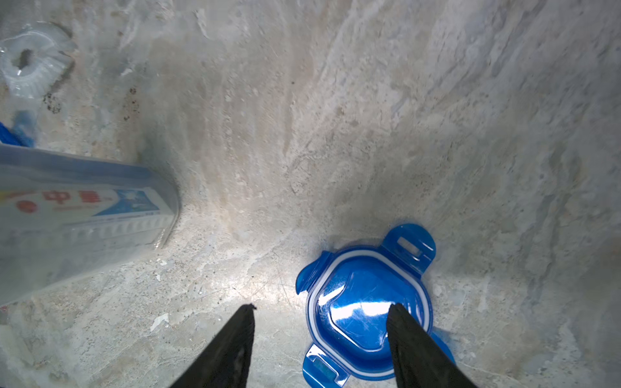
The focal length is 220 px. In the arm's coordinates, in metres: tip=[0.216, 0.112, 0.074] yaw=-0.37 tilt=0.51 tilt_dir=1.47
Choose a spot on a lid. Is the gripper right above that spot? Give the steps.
Lid: pixel (359, 279)
Spot straight below the gripper: (329, 273)
Gap right in the image ~ 0.019 m
Gap up in the image ~ -0.002 m
Image right, in the arm's axes = (cos(yaw), sin(yaw)) = (cos(-0.37), sin(-0.37)) = (0.932, -0.362)
Image up, in the arm's axes = (-sin(yaw), cos(yaw)) = (0.362, 0.932)
Move = gap right * image right + gap up * image up = 0.019 * (0.932, -0.362) + (-0.002) * (0.362, 0.932) = (0.017, -0.009) m
Target = tip + move = (0.216, 0.112) + (0.017, -0.009) = (0.233, 0.103) m
Distance to move = sqrt(0.017**2 + (-0.009)**2) = 0.019 m
Lined up (within 0.02 m)? 0.019 < 0.02, so yes
